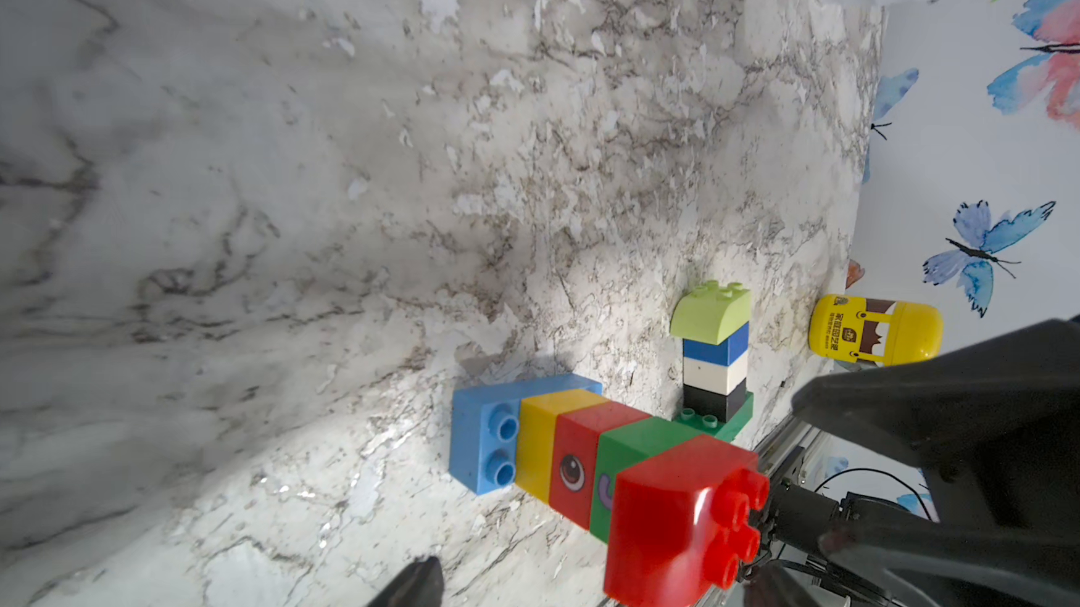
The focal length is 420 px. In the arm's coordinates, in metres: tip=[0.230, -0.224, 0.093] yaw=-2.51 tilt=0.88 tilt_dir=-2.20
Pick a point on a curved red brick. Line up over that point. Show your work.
Curved red brick: pixel (672, 524)
Going straight down, the gripper lands at: (416, 461)
Gap right in the picture ≈ 0.020 m
Gap up in the picture ≈ 0.007 m (as if seen from straight overhead; perspective puts the point's pixel below the landing spot)
Picture right, in the arm's axes = (cos(yaw), sin(yaw)) = (cos(-2.51), sin(-2.51)) = (-0.807, -0.590)
Picture up, in the arm's axes = (-sin(yaw), cos(yaw)) = (0.590, -0.807)
Move = gap right · picture right + gap up · picture up = 0.020 · (-0.807, -0.590) + 0.007 · (0.590, -0.807) = (-0.012, -0.017) m
Target = tip + move = (0.230, -0.224) + (-0.012, -0.017) = (0.218, -0.241) m
Distance to move = √((-0.012)² + (-0.017)²) = 0.021 m
Lined up before the move (within 0.02 m)? 0.021 ≥ 0.02, so no
